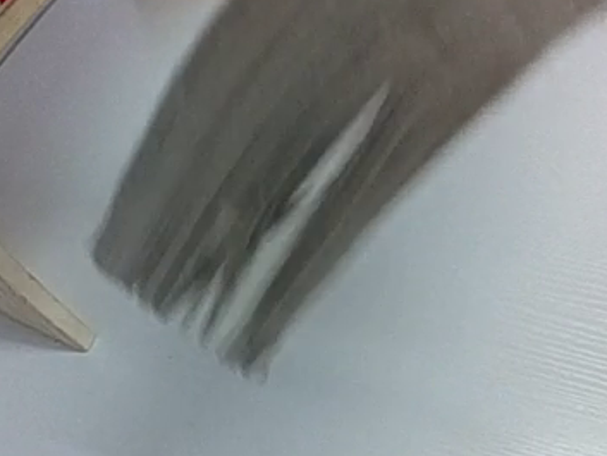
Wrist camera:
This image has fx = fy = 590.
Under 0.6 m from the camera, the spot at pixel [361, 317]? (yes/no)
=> Yes
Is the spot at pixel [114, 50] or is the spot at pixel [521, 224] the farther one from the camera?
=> The spot at pixel [114, 50]
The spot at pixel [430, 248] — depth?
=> 0.390 m
